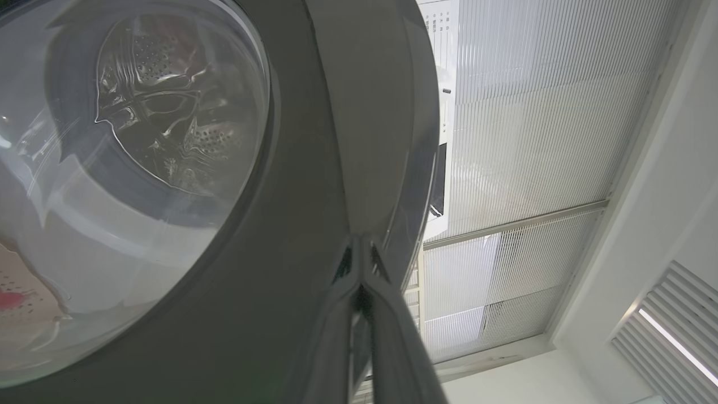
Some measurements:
In this photo, does the surface at column 568, row 101 lie less than 2ft from the point the shot was taken from? Yes or no?
=> No
If I drew a straight line from the surface at column 643, row 254 to the surface at column 474, row 347, how long would it be (feet)?
=> 4.7ft
How far off is the surface at column 540, row 343 from whoever took this picture (feet)?
=> 7.6ft
Is the surface at column 474, row 347 in front of the surface at column 525, row 167, as seen from the camera? Yes or no?
=> No
From the camera, how far is the surface at column 622, row 38 (feet)?
=> 4.1ft
Has the surface at column 643, row 254 got more than 3ft of space between it and the camera? Yes or no?
=> Yes
What is the Euclidean distance between the surface at column 568, row 101 and the surface at column 525, row 167 (feet)?
=> 1.3ft
What distance separates the surface at column 622, row 38 from the surface at column 489, row 347 (feet)?
=> 7.8ft
